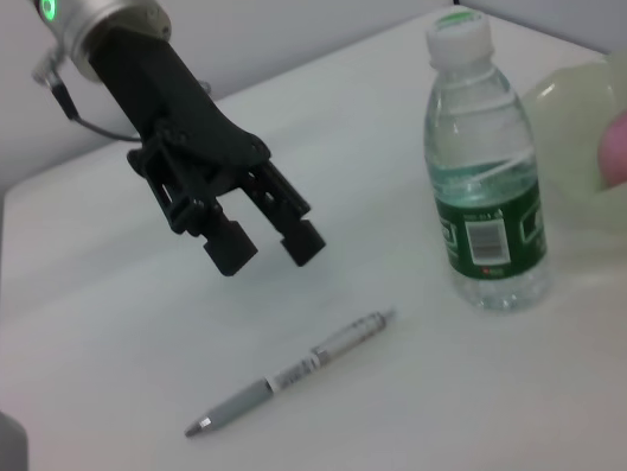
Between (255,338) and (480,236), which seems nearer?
(480,236)

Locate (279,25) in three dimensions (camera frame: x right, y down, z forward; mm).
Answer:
(-43, -261, 892)

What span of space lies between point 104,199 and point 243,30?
11.37 inches

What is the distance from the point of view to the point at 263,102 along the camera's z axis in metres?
0.838

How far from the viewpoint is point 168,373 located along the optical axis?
481mm

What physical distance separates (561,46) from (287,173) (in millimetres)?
314

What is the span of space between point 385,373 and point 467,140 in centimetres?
14.4

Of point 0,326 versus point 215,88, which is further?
point 215,88

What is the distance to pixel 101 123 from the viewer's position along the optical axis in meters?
0.879

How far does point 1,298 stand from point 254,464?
0.344 metres

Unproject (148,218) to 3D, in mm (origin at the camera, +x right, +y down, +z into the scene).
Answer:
(-156, -16, 679)

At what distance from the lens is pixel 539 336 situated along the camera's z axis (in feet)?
1.359

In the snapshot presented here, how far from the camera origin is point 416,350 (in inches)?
17.05

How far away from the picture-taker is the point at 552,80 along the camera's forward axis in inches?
21.97

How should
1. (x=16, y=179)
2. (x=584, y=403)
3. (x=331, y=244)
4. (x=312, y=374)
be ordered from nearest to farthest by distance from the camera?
(x=584, y=403) < (x=312, y=374) < (x=331, y=244) < (x=16, y=179)

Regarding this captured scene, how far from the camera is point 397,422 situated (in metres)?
0.392

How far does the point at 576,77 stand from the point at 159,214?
1.259 ft

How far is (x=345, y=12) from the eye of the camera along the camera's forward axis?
907 millimetres

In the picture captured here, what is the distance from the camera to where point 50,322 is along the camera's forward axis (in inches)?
22.75

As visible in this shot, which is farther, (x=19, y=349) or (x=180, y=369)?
(x=19, y=349)

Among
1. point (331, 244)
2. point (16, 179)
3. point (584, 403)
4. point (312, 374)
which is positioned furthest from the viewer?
point (16, 179)

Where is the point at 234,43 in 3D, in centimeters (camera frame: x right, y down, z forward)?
(-9.8, -23.8, 88.9)

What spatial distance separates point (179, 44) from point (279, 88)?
0.133 metres
